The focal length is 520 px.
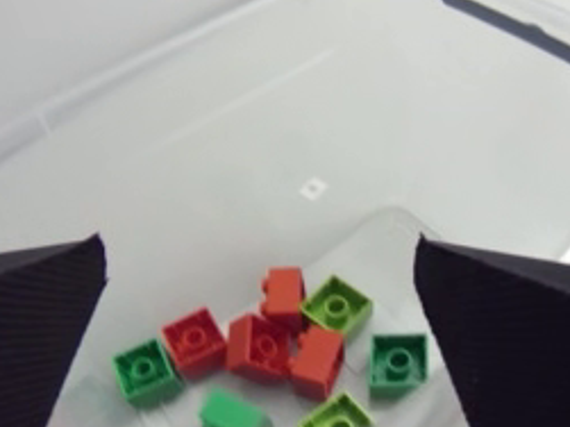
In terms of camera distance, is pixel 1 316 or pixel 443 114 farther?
pixel 443 114

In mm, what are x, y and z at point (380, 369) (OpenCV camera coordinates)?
(52, 87, 274)

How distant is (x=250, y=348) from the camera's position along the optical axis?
0.925ft

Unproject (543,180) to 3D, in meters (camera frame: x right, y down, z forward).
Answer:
(0.137, -0.013, 0.249)

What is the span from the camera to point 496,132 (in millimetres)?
266

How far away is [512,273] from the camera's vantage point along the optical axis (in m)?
0.07

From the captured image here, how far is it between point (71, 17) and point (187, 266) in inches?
12.77

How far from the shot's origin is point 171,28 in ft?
1.81

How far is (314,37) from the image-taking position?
0.26m

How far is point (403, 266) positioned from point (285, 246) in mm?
80

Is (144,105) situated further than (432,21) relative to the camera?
No

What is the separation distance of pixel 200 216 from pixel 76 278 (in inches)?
6.96

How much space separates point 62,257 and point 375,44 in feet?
0.77

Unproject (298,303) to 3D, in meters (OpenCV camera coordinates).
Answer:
(0.008, 0.051, 0.291)

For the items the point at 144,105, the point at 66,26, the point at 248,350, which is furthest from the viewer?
the point at 66,26

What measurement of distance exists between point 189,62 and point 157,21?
0.36m

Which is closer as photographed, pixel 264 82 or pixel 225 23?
pixel 225 23

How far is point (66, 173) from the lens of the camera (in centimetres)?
21.5

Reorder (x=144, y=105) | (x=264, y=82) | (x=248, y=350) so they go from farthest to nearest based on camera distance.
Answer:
1. (x=248, y=350)
2. (x=264, y=82)
3. (x=144, y=105)

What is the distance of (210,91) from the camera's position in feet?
0.78

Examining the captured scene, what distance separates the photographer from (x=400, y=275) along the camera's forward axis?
329 millimetres

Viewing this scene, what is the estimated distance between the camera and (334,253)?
1.140 feet

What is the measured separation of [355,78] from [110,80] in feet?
0.46
